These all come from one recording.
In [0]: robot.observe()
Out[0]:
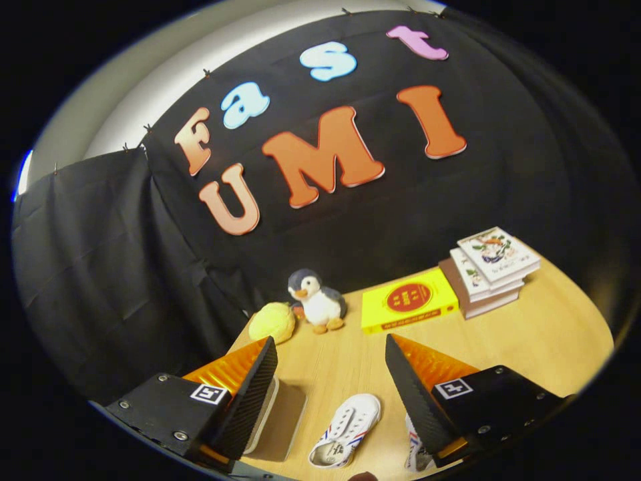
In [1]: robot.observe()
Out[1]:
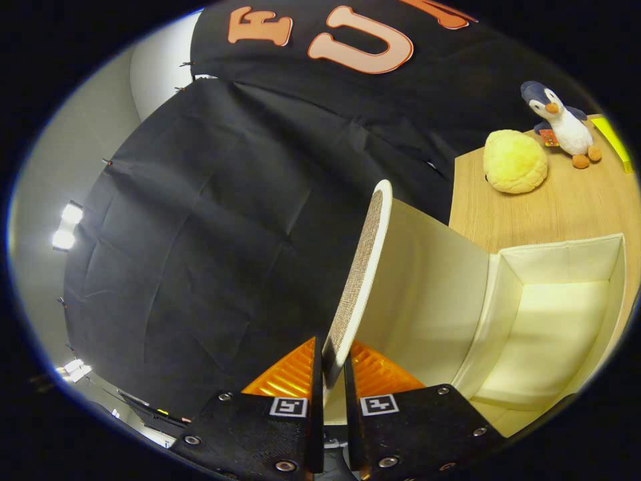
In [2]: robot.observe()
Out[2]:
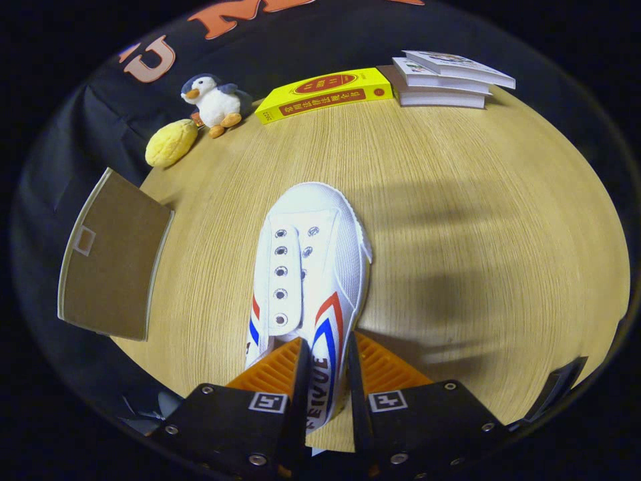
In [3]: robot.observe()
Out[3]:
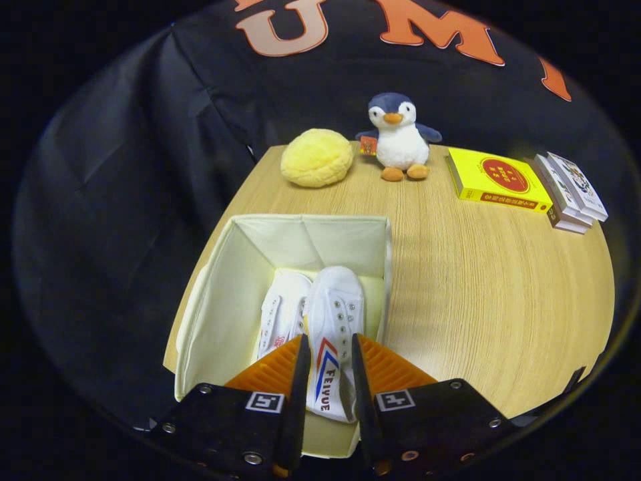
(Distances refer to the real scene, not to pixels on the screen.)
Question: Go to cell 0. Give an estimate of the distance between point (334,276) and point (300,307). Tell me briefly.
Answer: Approximately 25.1 centimetres.

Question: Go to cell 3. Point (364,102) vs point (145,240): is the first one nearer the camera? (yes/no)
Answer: Yes.

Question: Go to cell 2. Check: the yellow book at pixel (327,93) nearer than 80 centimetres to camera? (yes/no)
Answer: Yes.

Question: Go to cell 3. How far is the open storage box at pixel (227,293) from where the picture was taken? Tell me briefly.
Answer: Maybe 26.0 centimetres.

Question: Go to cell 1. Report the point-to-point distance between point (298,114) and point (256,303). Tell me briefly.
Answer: Best guess: 91.6 centimetres.

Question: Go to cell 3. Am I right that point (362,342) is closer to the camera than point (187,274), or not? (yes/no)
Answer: Yes.

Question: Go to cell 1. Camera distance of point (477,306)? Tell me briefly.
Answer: Estimated at 19.2 centimetres.

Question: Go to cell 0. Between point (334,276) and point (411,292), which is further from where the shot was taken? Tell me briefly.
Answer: That's point (334,276).

